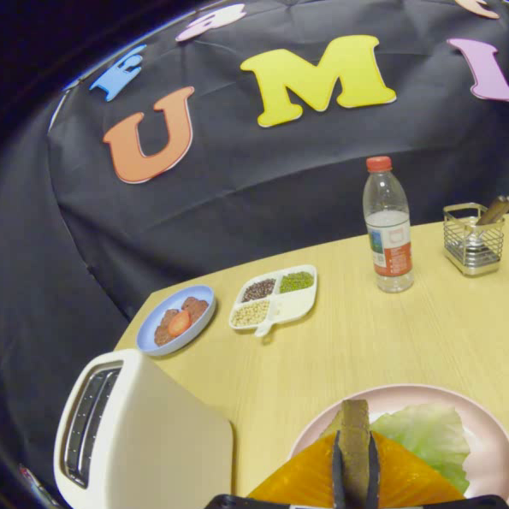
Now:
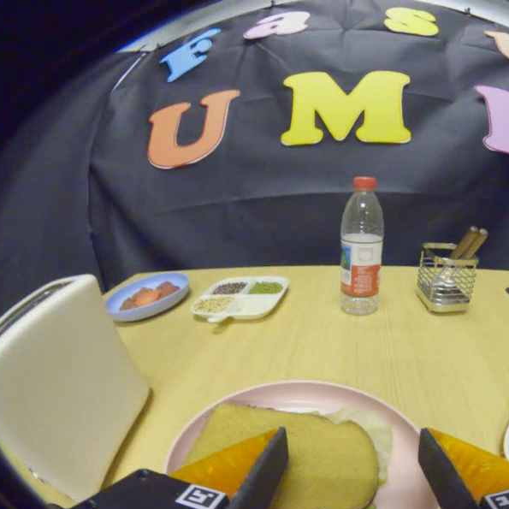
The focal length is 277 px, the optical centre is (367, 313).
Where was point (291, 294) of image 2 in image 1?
[323, 282]
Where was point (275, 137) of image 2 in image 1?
[251, 121]
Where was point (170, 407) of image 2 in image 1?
[257, 436]
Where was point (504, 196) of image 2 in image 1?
[503, 139]
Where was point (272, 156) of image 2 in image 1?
[253, 141]
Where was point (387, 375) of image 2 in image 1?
[448, 353]
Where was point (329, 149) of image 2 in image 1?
[314, 121]
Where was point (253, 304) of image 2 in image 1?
[291, 304]
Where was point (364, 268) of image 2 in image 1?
[397, 249]
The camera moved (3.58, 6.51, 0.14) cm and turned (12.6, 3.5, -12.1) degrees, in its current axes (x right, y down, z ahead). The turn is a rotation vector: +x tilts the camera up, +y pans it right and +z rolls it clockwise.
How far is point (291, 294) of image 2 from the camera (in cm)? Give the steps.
Match in image 1: (323, 282)
Lens distortion: too large to triangulate
Depth ≈ 52.1 cm
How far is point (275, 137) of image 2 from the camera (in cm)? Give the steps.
Match in image 1: (251, 121)
Lens distortion: too large to triangulate
Depth ≈ 57.3 cm
